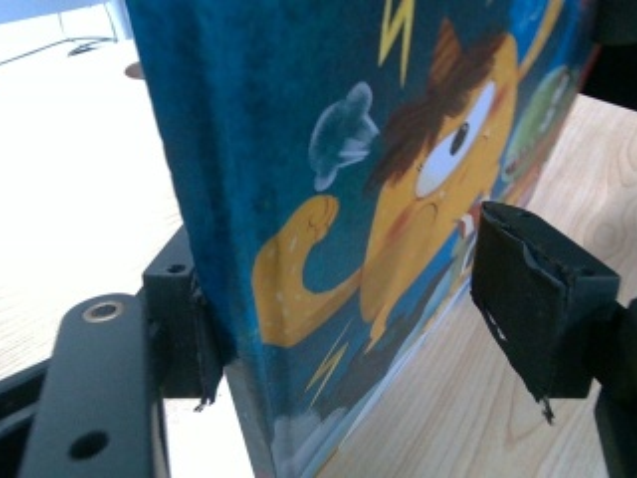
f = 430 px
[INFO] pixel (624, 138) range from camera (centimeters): 35
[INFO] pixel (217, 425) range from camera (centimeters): 18
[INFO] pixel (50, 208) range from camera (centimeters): 28
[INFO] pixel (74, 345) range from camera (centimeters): 6
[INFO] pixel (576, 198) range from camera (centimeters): 29
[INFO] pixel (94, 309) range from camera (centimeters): 7
